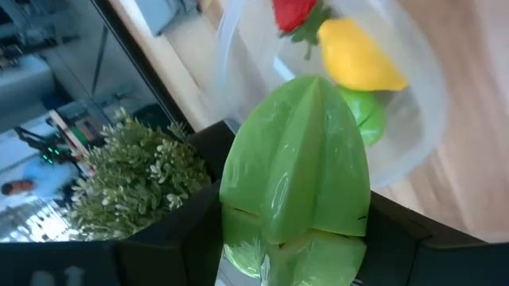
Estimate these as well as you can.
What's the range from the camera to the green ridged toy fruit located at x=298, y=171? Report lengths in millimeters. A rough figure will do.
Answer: 75 millimeters
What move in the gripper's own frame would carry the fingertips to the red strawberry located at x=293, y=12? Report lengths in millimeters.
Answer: Right: 14 millimeters, up: 80 millimeters, forward: 91 millimeters
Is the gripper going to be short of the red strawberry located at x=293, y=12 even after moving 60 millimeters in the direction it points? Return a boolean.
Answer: True
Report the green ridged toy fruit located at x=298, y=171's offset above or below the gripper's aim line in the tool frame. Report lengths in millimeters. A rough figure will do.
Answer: Up: 22 millimeters
